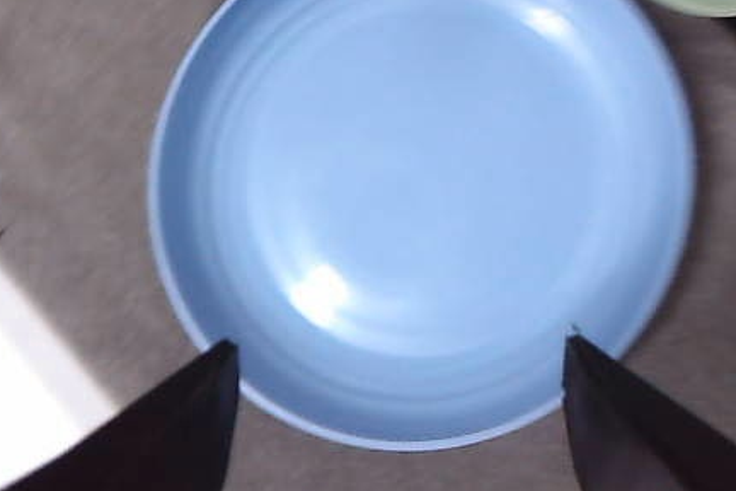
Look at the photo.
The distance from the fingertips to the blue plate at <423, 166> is 7.3 in.
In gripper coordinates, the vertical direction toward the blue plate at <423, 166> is down.
